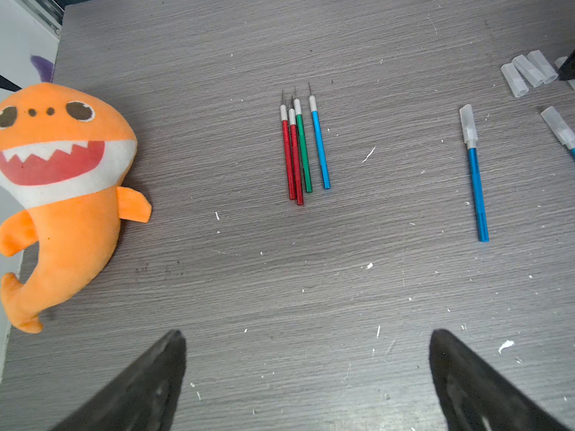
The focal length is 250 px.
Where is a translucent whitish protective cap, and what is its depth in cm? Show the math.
Position in the image: (520, 89)
Edges: (505, 63), (523, 95)
Apparent size = sqrt((523 - 505)^2 + (95 - 63)^2) = 37 px
Physical size: about 4.3 cm
Distance from the camera = focal length * physical size / apparent size = 250 * 4.3 / 37 = 29.1 cm
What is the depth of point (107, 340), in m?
0.267
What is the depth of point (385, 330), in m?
0.243
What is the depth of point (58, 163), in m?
0.241
